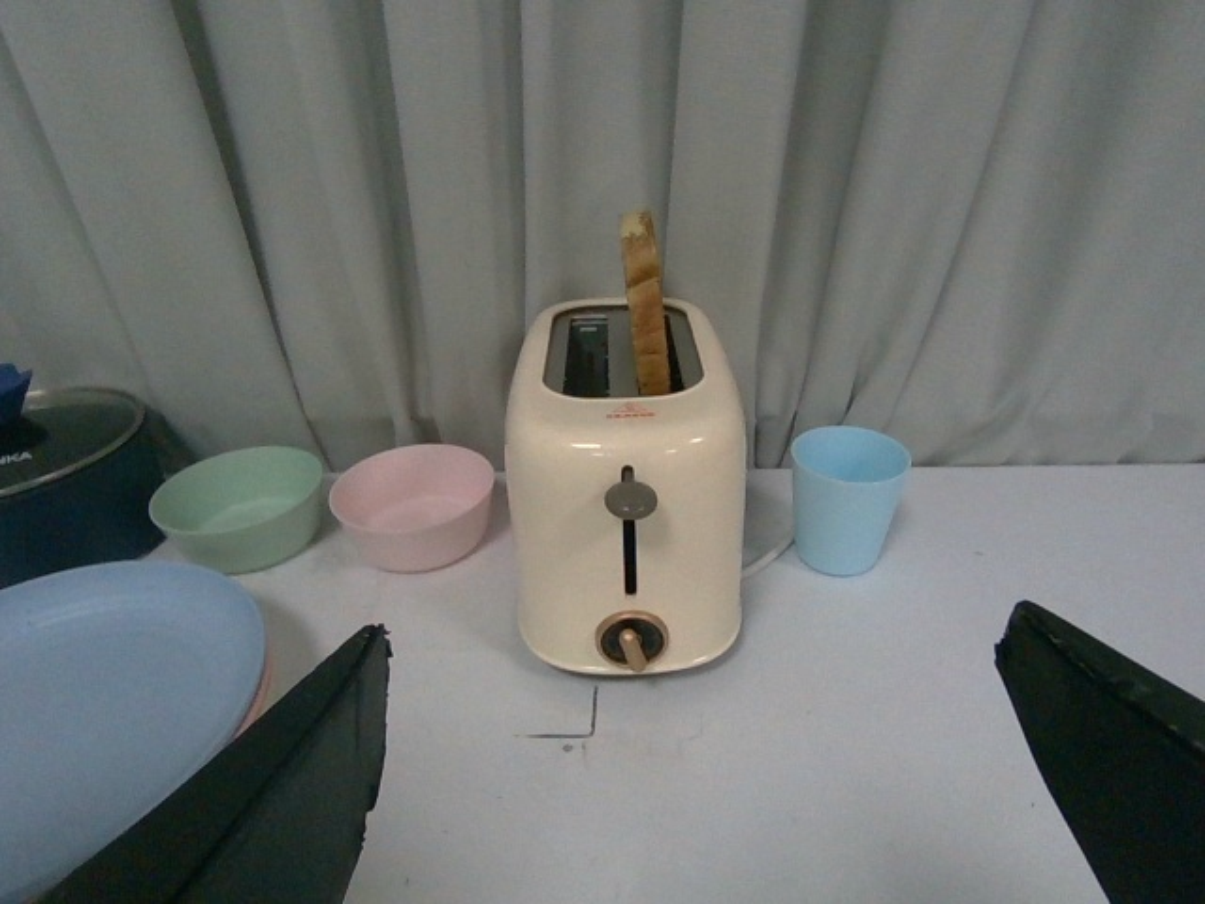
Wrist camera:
the toaster span across = 0.12 metres
the blue plate at (132, 660) vs the toaster nearer camera = The toaster
Euclidean distance the blue plate at (132, 660) to the toaster at (626, 481) = 0.32 metres
